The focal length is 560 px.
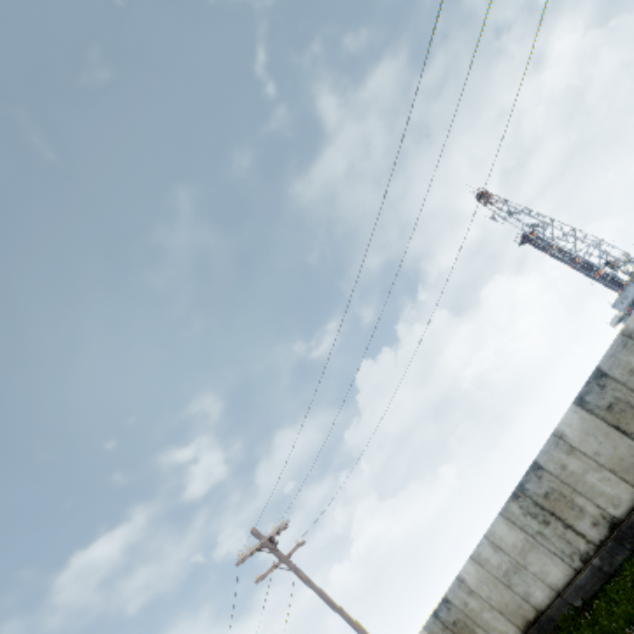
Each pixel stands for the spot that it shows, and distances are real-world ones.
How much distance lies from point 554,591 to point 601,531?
3.04m

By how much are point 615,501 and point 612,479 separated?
0.72m

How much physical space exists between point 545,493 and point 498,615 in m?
5.65

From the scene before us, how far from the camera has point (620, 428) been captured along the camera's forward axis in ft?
46.8

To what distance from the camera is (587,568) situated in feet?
52.0

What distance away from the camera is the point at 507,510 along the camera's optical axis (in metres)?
17.2

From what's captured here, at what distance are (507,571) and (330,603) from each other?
6.02 metres

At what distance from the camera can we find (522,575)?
57.3 feet

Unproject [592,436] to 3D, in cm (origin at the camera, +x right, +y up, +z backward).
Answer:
(784, -340, -1482)

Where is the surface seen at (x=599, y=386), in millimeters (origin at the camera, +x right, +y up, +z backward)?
(7771, -1902, -14372)

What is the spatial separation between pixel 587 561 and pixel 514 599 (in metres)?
3.40

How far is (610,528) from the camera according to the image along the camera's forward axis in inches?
595

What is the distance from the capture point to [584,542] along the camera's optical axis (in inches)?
620

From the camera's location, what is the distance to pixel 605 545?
15.3m

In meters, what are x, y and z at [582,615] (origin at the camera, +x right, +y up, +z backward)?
(7.87, -8.83, -15.23)

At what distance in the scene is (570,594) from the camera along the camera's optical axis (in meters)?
16.4

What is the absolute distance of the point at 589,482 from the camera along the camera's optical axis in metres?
15.2
